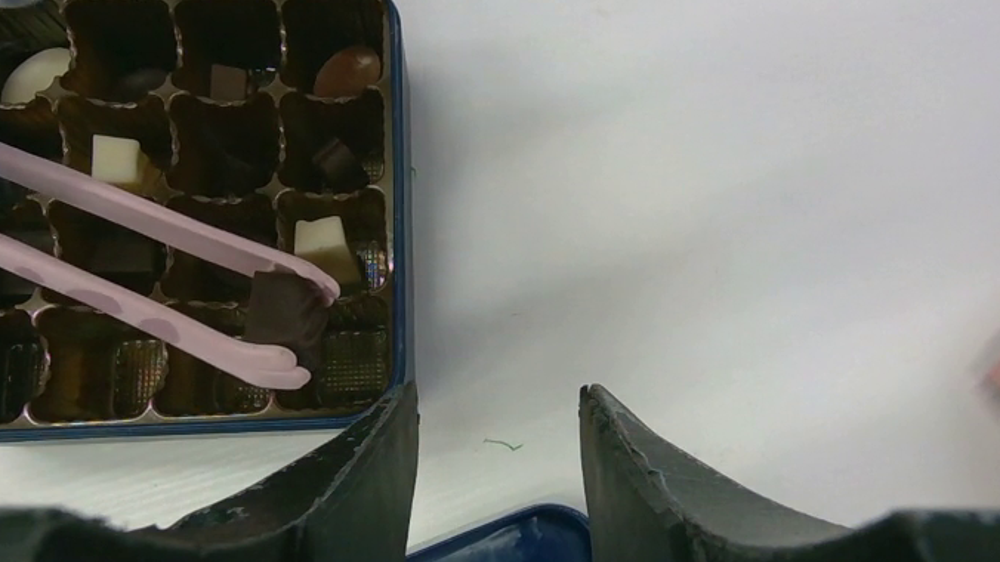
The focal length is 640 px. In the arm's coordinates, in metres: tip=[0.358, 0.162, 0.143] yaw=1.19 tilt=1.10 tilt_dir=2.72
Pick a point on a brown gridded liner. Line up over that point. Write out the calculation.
Brown gridded liner: at (17, 360)
Where the gripper would land: (474, 426)
Error right in the picture ≈ -0.194 m
Error up in the picture ≈ 0.026 m
Picture right, in the arm's axes = (cos(yaw), sin(yaw)) = (cos(1.19), sin(1.19)) = (0.372, 0.928)
Picture up, in the arm's axes = (-sin(yaw), cos(yaw)) = (-0.928, 0.372)
Move = error right * picture right + error up * picture up = -0.194 * (0.372, 0.928) + 0.026 * (-0.928, 0.372) = (-0.096, -0.170) m
New position = tip + move = (0.358, 0.162) + (-0.096, -0.170) = (0.262, -0.008) m
Length of the move = sqrt((-0.096)^2 + (-0.170)^2) = 0.195 m
Lined up before the move (within 0.02 m)? 0.195 >= 0.02, so no
